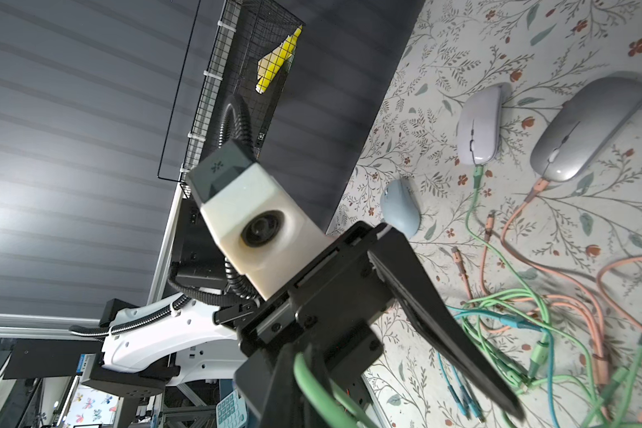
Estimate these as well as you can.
Figure out the length of the white mouse seen at (476, 129).
1: 0.107 metres
2: 0.055 metres
Answer: 1
how wide the grey mouse seen at (590, 117) is?
1: 0.058 metres
2: 0.037 metres
Answer: 1
So how far away from us is the grey mouse seen at (590, 117) in this picture?
1: 0.043 metres
2: 0.156 metres
3: 0.296 metres
4: 0.082 metres
Answer: 3
Tell me the distance between the white mouse seen at (476, 129) and the grey mouse seen at (590, 117).
1: 0.071 metres
2: 0.124 metres
3: 0.371 metres
4: 0.214 metres
Answer: 2
